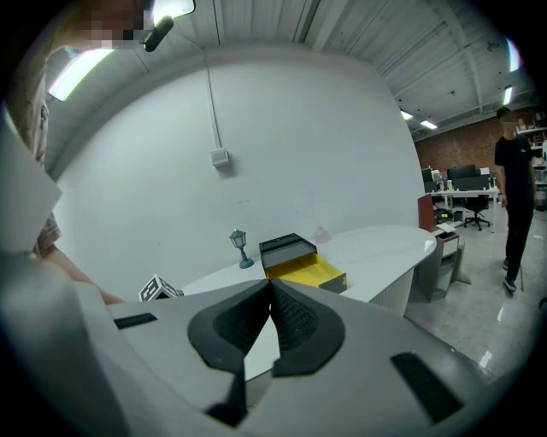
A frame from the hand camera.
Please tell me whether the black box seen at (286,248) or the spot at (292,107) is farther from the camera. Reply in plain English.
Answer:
Of the two, the black box seen at (286,248) and the spot at (292,107), the farther is the spot at (292,107).
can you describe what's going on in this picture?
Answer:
a gripper with dark jaws is pointing toward a white table with a few items on it, including a small lantern-shaped object and an open box. one person is close by on the left, and another is standing on the right. desks, monitors and an office chair are in the background.
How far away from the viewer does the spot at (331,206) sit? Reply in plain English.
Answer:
In camera coordinates, the spot at (331,206) has a depth of 77.5 cm.
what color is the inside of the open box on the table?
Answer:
bright yellow
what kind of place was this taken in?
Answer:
it's an indoor office or workshop space with white walls and desks in the background.
